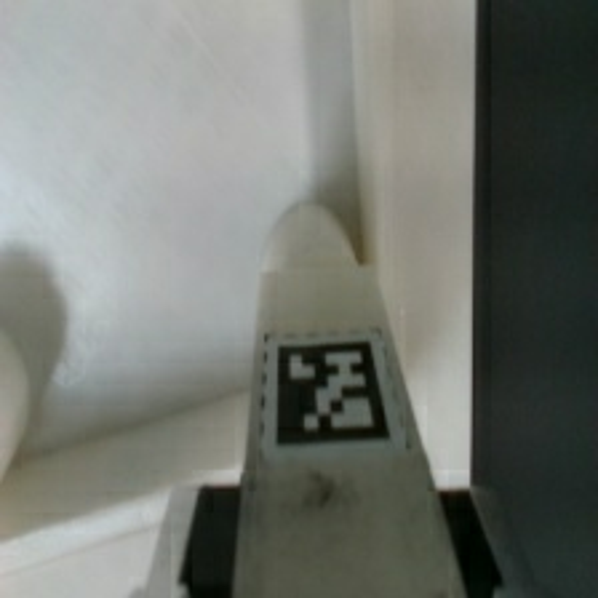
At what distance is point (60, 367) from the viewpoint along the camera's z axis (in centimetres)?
14.5

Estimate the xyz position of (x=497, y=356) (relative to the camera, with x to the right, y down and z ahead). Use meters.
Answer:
(0.074, 0.013, 0.160)

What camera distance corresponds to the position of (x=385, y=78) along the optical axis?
10.6 cm

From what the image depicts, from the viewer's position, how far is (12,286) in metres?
0.138

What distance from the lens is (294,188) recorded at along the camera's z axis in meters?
0.138

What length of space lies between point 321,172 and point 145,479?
7.9 cm

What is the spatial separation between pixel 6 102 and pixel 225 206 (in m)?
0.066

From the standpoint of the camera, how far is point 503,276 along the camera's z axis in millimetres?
153

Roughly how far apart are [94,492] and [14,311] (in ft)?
0.143

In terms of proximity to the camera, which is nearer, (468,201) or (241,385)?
(468,201)

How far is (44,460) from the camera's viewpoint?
0.150 m

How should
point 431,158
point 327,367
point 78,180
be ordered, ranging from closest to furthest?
1. point 327,367
2. point 431,158
3. point 78,180

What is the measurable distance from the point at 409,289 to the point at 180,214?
0.073 m

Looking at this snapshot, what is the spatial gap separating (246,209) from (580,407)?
5.49 inches

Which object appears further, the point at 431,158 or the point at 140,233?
the point at 140,233

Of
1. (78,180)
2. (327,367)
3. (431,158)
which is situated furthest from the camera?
(78,180)

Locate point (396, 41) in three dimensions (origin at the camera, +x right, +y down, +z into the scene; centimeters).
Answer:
(2.3, -3.5, 10.5)

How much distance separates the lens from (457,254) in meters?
0.119

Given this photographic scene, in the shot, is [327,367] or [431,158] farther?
[431,158]

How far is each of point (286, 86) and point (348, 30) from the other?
2.1cm

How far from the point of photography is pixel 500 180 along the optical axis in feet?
0.475

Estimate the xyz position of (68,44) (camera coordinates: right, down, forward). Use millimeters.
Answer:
(-68, -41, 123)

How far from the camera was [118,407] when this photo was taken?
149 millimetres
